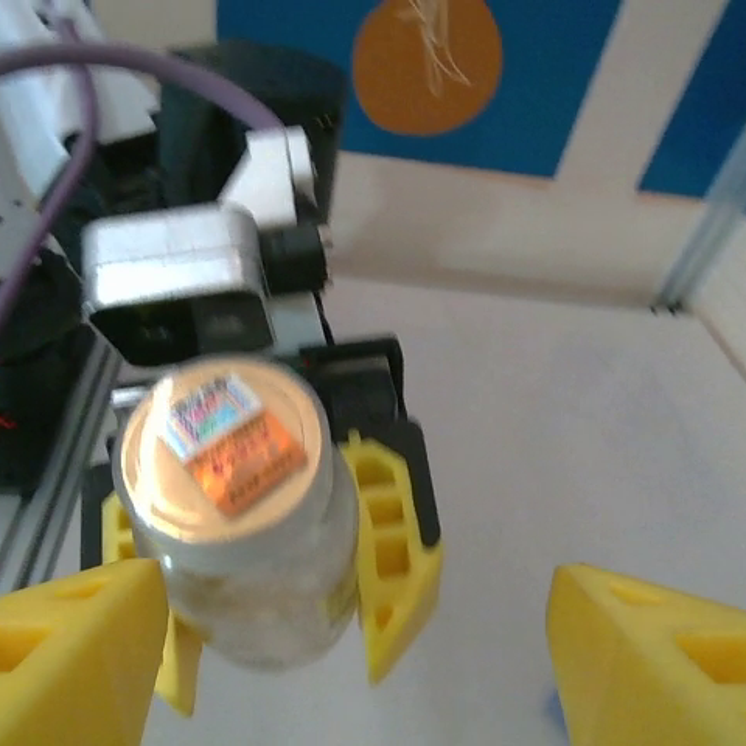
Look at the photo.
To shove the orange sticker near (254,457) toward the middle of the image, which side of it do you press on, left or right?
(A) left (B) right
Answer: A
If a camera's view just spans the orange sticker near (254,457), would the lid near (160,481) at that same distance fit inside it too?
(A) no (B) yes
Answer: A
